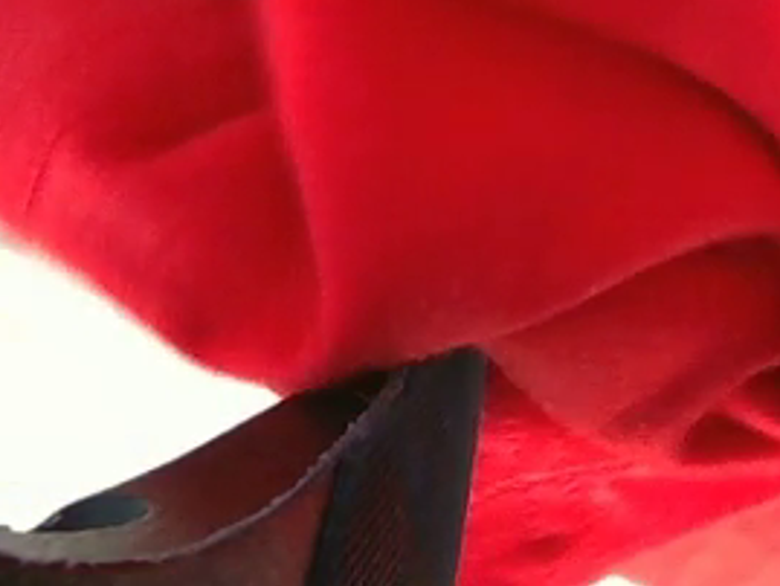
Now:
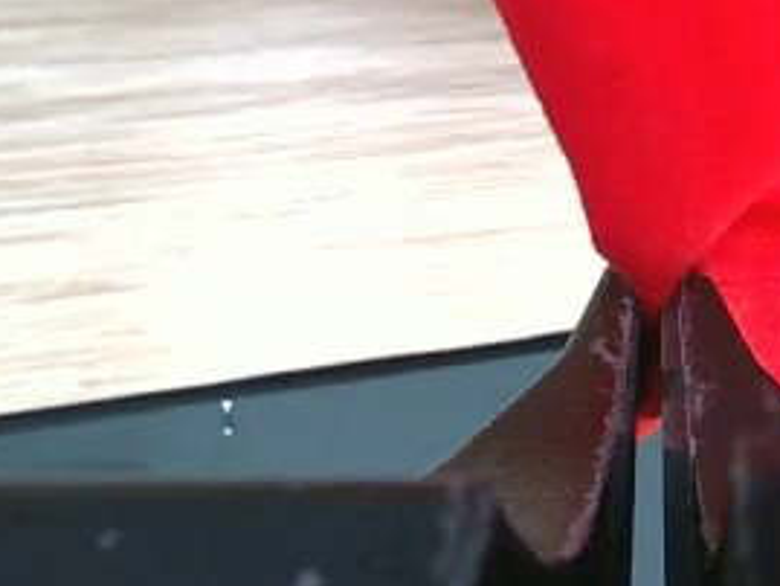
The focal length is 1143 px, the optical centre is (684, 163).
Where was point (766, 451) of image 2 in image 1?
on the gripper
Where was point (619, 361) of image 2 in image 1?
on the gripper
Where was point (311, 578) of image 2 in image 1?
on the gripper
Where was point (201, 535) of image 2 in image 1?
on the gripper
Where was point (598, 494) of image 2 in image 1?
on the gripper
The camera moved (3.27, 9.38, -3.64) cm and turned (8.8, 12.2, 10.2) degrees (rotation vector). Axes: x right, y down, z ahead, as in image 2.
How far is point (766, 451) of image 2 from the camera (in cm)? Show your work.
In image 1: it moves with the camera, so can't triangulate
Estimated depth ≈ 9.0 cm
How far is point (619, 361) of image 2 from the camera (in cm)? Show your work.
In image 1: it moves with the camera, so can't triangulate
Estimated depth ≈ 11.3 cm
